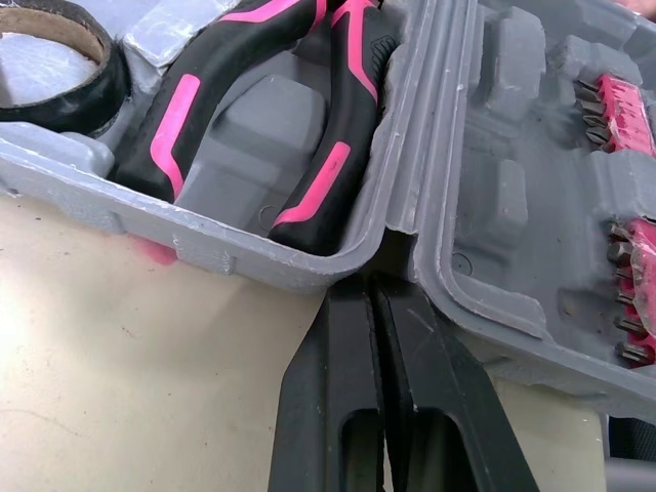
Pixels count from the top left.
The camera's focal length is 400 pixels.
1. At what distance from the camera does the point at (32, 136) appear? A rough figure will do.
Estimated at 3 in.
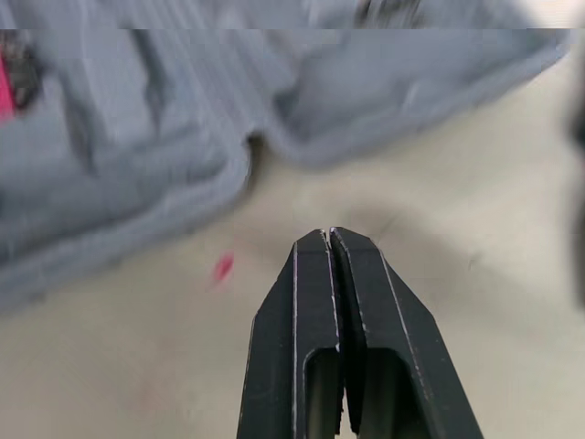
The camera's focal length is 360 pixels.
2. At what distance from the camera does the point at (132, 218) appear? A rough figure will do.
Estimated at 4 in.
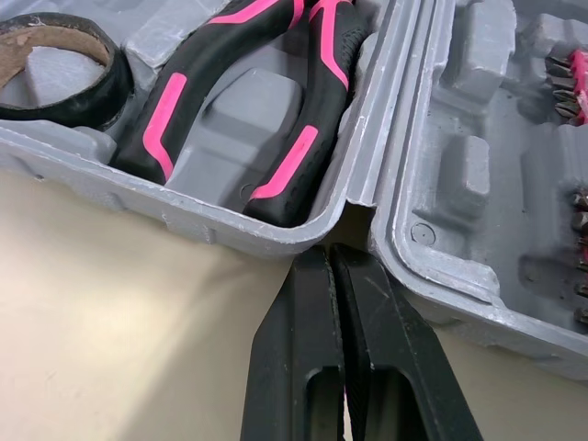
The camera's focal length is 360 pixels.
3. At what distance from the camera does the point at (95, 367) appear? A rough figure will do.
Estimated at 4 in.
